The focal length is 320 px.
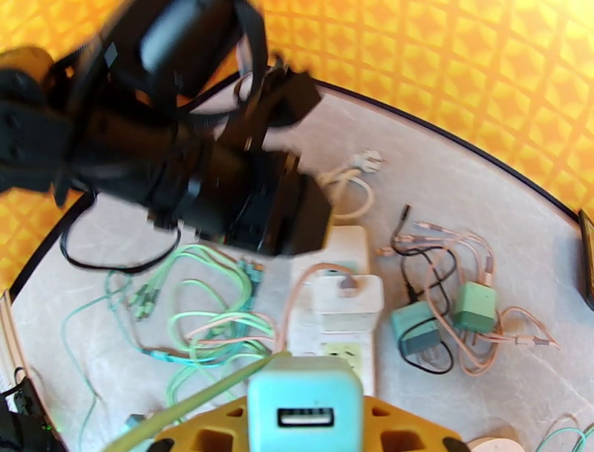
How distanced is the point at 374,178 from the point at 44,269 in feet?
1.823

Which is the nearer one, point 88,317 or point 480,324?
point 480,324

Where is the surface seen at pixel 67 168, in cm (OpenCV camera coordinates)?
(-10.3, -3.2, 10.0)

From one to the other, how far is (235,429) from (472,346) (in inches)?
11.47

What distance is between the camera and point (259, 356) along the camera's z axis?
0.298 m

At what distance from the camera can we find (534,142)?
0.354 m

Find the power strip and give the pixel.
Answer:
[338, 257]

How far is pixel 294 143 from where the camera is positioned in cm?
45.7

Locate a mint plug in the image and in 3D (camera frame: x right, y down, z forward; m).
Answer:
[304, 394], at (0.000, 0.031, 0.060)

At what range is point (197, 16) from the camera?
96mm

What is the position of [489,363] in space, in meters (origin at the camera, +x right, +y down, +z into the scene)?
(0.193, 0.126, 0.267)

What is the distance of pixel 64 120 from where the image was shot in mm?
86

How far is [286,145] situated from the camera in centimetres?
45.7

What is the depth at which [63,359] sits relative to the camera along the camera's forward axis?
0.986 ft

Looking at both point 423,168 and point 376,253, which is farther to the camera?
point 423,168

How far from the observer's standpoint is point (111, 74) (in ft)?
0.321

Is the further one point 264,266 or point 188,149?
point 264,266

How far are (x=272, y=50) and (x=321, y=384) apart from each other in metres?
0.672

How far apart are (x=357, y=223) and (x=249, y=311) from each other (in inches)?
6.40
